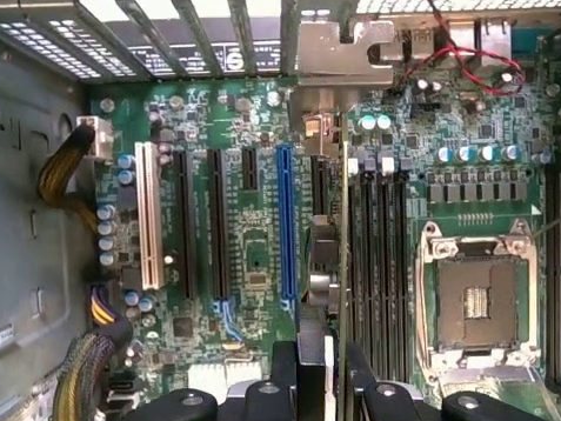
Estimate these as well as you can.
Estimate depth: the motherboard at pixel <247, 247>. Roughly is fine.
about 0.28 m
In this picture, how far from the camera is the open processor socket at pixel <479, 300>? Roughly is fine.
about 0.28 m
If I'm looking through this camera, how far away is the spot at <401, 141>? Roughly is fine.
about 0.28 m
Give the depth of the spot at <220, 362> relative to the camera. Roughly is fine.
about 0.28 m
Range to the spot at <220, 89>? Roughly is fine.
about 0.28 m
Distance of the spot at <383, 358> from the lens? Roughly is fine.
about 0.28 m
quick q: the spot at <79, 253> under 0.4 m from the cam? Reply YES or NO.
YES
